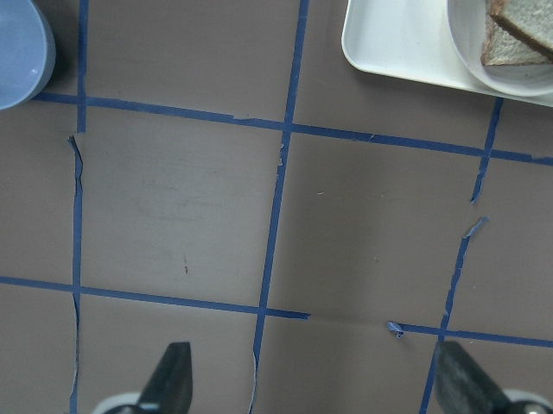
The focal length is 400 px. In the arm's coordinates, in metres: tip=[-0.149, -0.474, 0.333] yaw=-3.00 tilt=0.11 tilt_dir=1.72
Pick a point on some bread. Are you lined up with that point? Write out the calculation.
Bread: at (527, 19)
Where the gripper would land: (288, 197)
Gap right in the image ≈ 0.241 m
Gap up in the image ≈ 0.191 m
Image right, in the arm's axes = (cos(yaw), sin(yaw)) = (cos(-3.00), sin(-3.00)) = (-0.990, -0.141)
Image up, in the arm's axes = (-sin(yaw), cos(yaw)) = (0.141, -0.990)
Move = gap right * image right + gap up * image up = 0.241 * (-0.990, -0.141) + 0.191 * (0.141, -0.990) = (-0.212, -0.223) m
Goal = tip + move = (-0.149, -0.474) + (-0.212, -0.223) = (-0.361, -0.697) m
Length of the move = sqrt((-0.212)^2 + (-0.223)^2) = 0.308 m
Lined up (within 0.02 m)? 0.308 >= 0.02, so no
